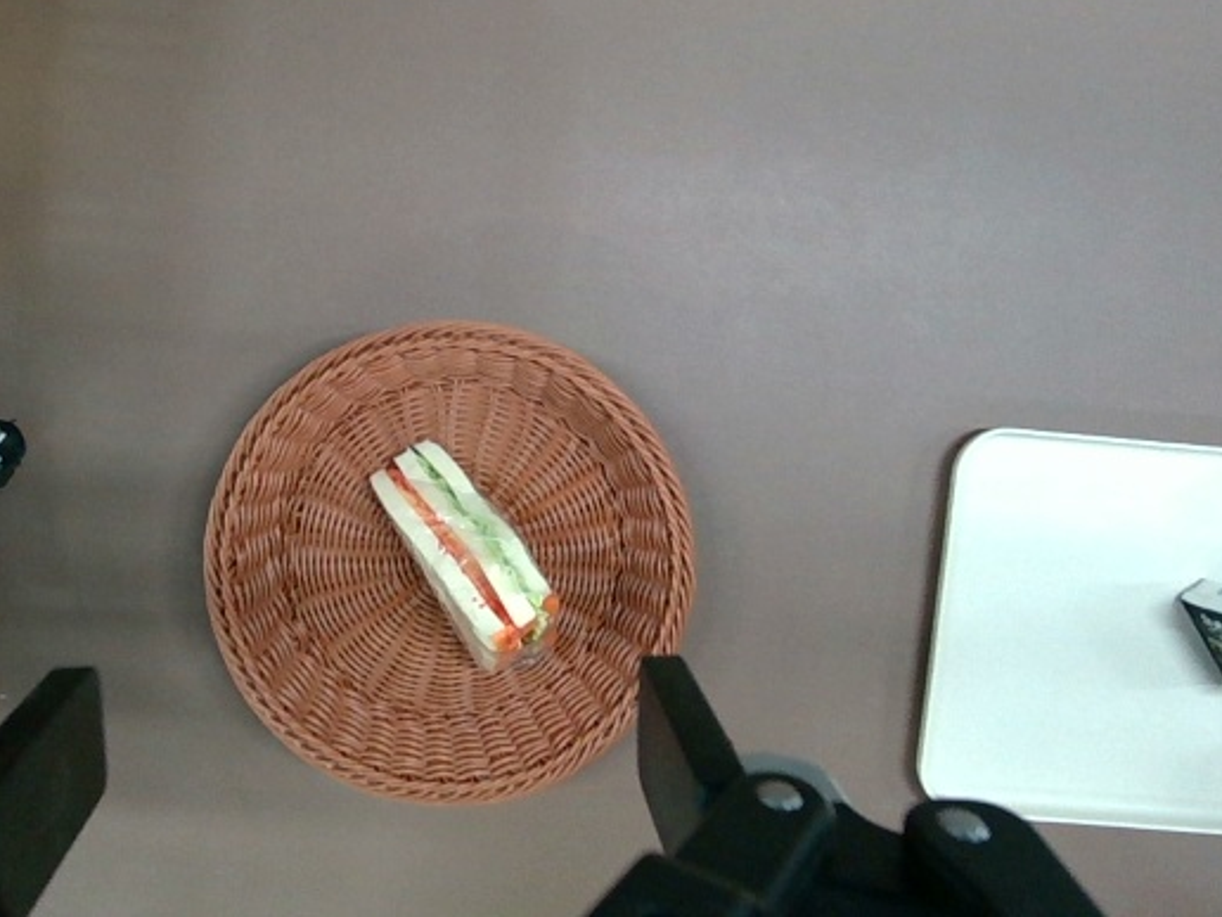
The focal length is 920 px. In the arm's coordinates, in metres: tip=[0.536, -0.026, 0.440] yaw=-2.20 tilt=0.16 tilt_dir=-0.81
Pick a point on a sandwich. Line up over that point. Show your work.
Sandwich: at (465, 553)
Where the gripper would land: (456, 438)
Error right in the image ≈ 0.005 m
Error up in the image ≈ -0.057 m
Image right, in the arm's axes = (cos(yaw), sin(yaw)) = (cos(-2.20), sin(-2.20)) = (-0.589, -0.808)
Image up, in the arm's axes = (-sin(yaw), cos(yaw)) = (0.808, -0.589)
Move = error right × image right + error up × image up = 0.005 × (-0.589, -0.808) + (-0.057) × (0.808, -0.589) = (-0.049, 0.030) m
Goal = tip + move = (0.536, -0.026) + (-0.049, 0.030) = (0.487, 0.004) m
Distance to move = √((-0.049)² + 0.030²) = 0.057 m
Lined up already (within 0.02 m)? 0.057 ≥ 0.02, so no
